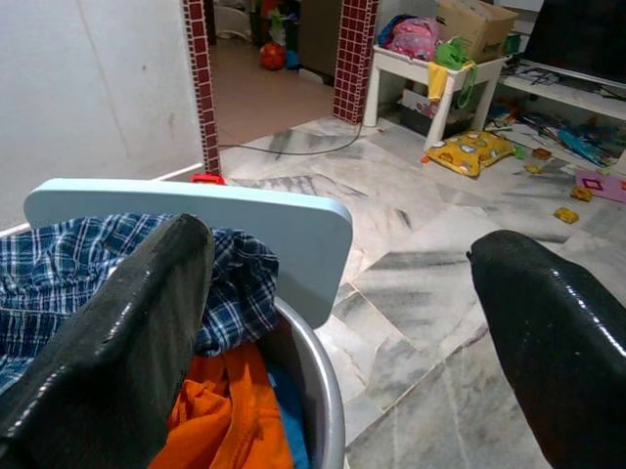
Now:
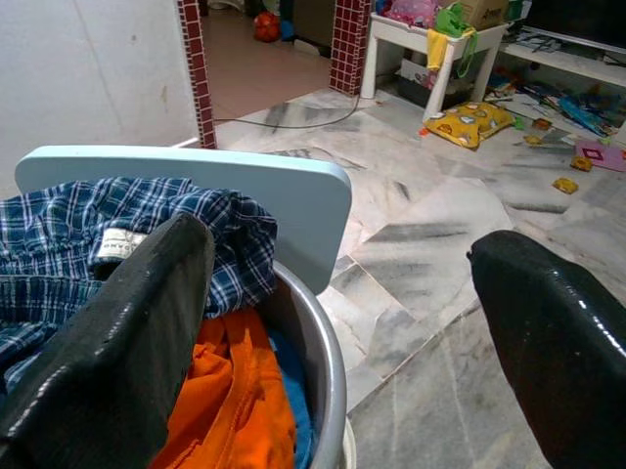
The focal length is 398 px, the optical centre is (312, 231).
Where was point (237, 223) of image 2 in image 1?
[239, 260]
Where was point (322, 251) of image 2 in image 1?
[322, 285]
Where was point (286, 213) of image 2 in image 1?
[287, 249]
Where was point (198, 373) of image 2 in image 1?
[197, 413]
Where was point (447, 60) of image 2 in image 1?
[447, 91]
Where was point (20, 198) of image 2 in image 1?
[30, 233]
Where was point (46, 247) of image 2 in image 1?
[52, 282]
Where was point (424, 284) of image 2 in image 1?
[426, 313]
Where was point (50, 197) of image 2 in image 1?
[59, 233]
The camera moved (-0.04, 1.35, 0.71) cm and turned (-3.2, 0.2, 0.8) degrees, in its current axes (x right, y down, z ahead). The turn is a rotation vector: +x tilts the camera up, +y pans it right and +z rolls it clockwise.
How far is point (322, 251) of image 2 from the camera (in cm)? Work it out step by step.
Match in image 1: (322, 285)
Lens distortion: small
Without the rotation = (322, 285) rotated by (3.2, -0.2, -0.8) degrees = (321, 262)
Parallax in y = 262 − 251 = 11 px
Pixels from centre = 262 − 231 = 31 px
Depth = (focal length × move down − pixels from centre × move ahead) ÷ parallax = (398 × 1.35 − 31 × 0.71) ÷ 11 = (537.3 − 22.01) ÷ 11 = 515.29 ÷ 11 = 46.8 cm
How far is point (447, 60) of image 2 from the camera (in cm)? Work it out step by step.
Match in image 1: (447, 91)
Lens distortion: small
Without the rotation = (447, 91) rotated by (3.2, -0.2, -0.8) degrees = (446, 64)
Parallax in y = 64 − 60 = 4 px, too small to triangulate
Depth by eye ≈ 157.2 cm
